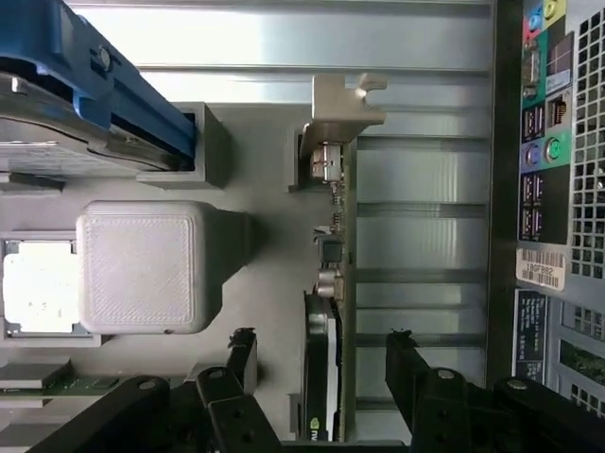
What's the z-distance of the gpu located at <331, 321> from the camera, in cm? ~14.5 cm
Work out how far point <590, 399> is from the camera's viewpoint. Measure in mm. ~180 mm
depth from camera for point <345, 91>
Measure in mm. ~95 mm
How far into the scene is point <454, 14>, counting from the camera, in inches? ~8.5 in
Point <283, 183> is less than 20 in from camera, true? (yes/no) yes
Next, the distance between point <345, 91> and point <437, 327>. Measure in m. ~0.176 m
